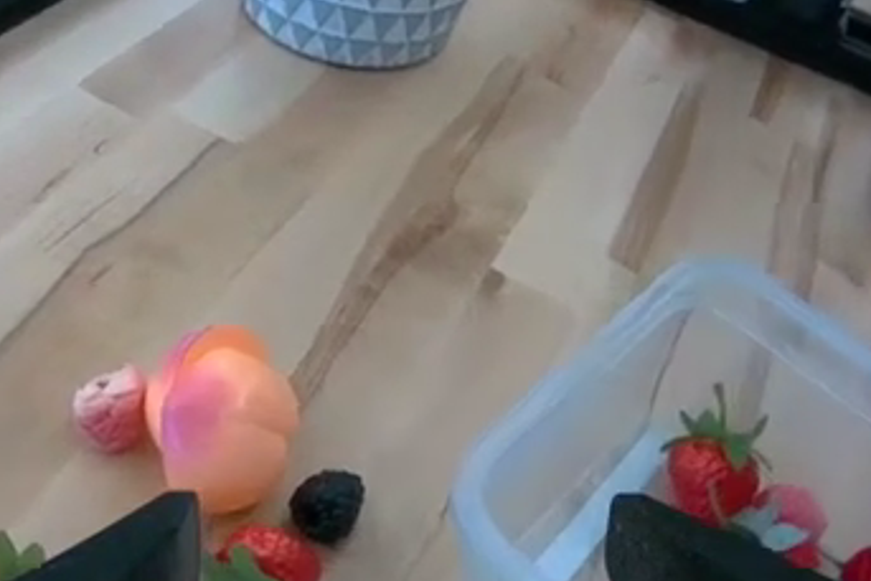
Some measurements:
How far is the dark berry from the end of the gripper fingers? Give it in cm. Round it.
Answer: The dark berry sits 18 cm from the gripper's fingertips.
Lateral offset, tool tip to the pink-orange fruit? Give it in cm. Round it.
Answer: The left-right offset of the pink-orange fruit with respect to the end effector is 5 cm left.
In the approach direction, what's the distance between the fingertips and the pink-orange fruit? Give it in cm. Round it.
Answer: The forward offset of the pink-orange fruit from the gripper's fingertips along the gripper's pointing direction is 15 cm.
